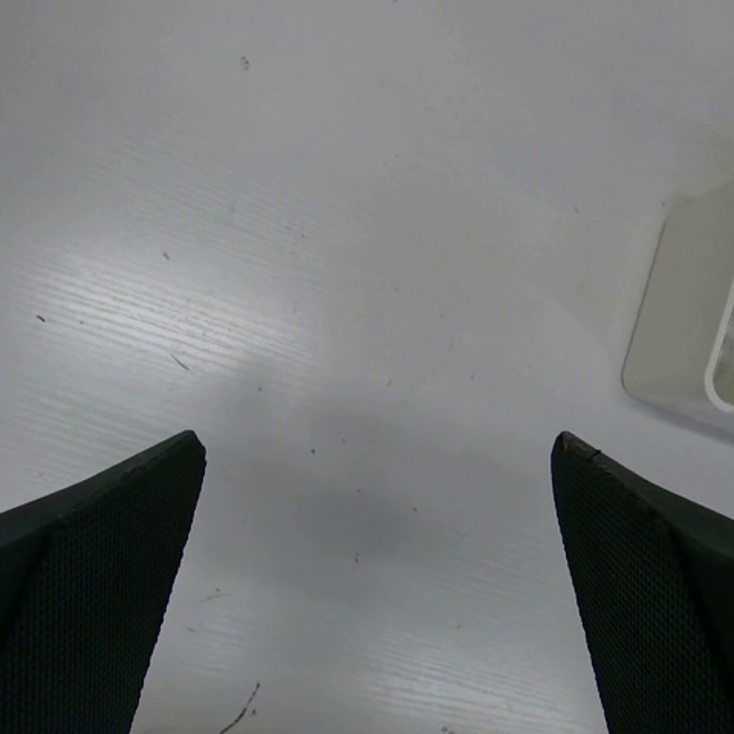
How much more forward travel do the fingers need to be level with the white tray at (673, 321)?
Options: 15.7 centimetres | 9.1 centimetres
15.7 centimetres
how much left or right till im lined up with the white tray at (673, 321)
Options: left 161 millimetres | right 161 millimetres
right 161 millimetres
